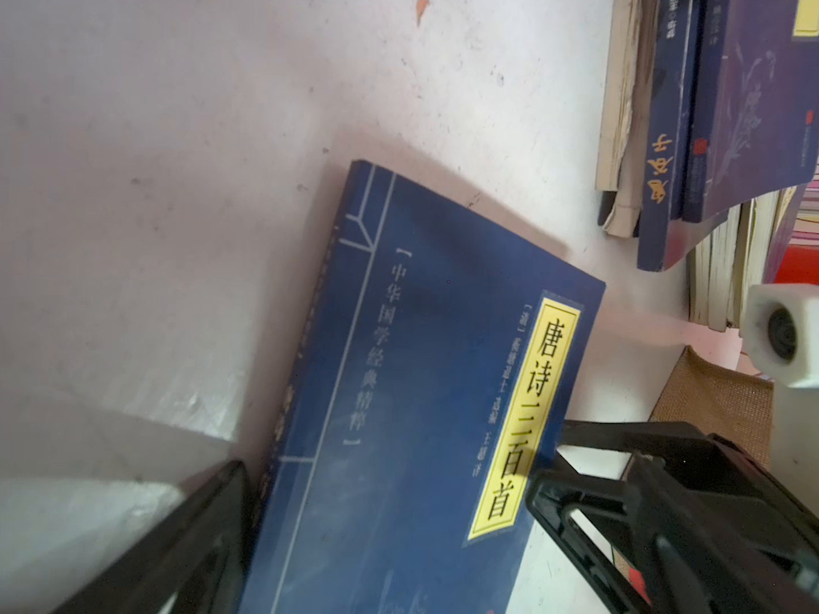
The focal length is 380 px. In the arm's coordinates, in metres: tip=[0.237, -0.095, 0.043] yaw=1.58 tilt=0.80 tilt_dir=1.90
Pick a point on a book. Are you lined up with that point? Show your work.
Book: pixel (418, 404)
Spot straight below the gripper: (372, 432)
Error right in the image ≈ 0.016 m
Error up in the image ≈ 0.003 m
Image right, in the arm's axes = (cos(yaw), sin(yaw)) = (cos(1.58), sin(1.58)) = (-0.009, 1.000)
Image up, in the arm's axes = (-sin(yaw), cos(yaw)) = (-1.000, -0.009)
Move = error right * image right + error up * image up = 0.016 * (-0.009, 1.000) + 0.003 * (-1.000, -0.009) = (-0.003, 0.016) m
Target = tip + move = (0.237, -0.095) + (-0.003, 0.016) = (0.234, -0.079) m
Distance to move = sqrt((-0.003)^2 + 0.016^2) = 0.016 m
Lined up (within 0.02 m)? 0.016 < 0.02, so yes
